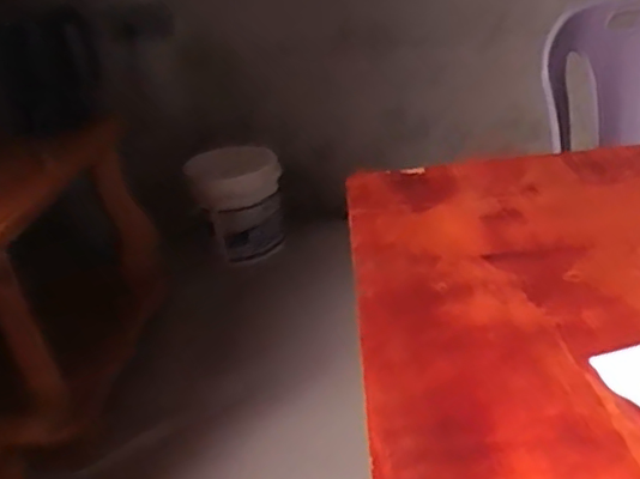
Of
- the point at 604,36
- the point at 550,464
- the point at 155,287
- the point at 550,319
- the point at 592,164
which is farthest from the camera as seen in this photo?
the point at 155,287

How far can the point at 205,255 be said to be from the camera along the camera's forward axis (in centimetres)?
190.8

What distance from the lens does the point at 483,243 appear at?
2.490ft

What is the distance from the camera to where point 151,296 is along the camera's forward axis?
79.28 inches

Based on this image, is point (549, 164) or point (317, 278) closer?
point (549, 164)

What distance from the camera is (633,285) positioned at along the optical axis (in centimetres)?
66.2

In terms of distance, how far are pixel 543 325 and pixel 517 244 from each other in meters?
0.15

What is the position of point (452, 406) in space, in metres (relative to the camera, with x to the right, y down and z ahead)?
(0.102, 0.129, 0.528)

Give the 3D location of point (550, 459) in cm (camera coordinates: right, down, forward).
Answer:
(16.0, 15.3, 47.6)

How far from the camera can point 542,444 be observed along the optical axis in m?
0.49

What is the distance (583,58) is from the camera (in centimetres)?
126.7

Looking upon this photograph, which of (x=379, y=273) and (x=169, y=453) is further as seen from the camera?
(x=169, y=453)

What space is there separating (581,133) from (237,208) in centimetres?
85.3

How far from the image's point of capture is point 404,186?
0.93m

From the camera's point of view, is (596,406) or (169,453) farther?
(169,453)

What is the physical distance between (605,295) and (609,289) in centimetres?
1.0

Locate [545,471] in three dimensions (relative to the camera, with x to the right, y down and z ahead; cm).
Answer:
(15.4, 15.9, 46.8)

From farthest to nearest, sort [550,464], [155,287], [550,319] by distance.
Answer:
[155,287]
[550,319]
[550,464]

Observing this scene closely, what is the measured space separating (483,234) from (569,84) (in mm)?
638

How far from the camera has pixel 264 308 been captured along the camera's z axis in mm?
2149

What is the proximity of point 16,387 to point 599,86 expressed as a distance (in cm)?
120.4

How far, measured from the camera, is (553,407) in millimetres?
520

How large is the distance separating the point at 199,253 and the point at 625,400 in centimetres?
152.3
